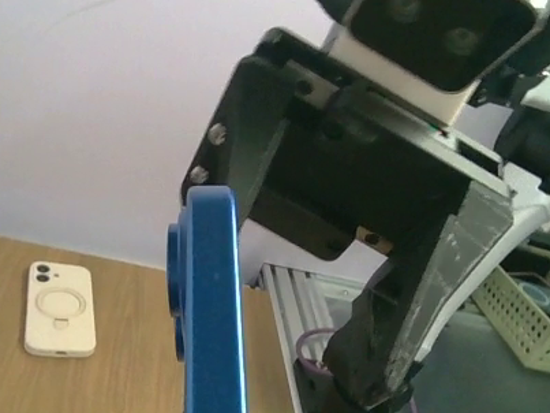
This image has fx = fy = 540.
Checking: how far is the surface at column 433, row 160 from my camera right now?
184mm

Checking: how far is the surface at column 427, row 393 from my camera right now?
709mm

Checking: how far is the surface at column 165, row 384 from my camera right now?
562mm

Checking: how far is the surface at column 198, row 130 from my camera right now?
721mm

Checking: how far is the surface at column 150, row 395 from my camera right now?
541mm

Checking: how far is the surface at column 415, row 18 from my camera right now?
158mm

Can you measure the surface at column 433, row 160 to the surface at column 474, row 408?
637mm

What is the Euclidean distance between the surface at column 198, row 130 and the surface at column 165, row 384?
335mm

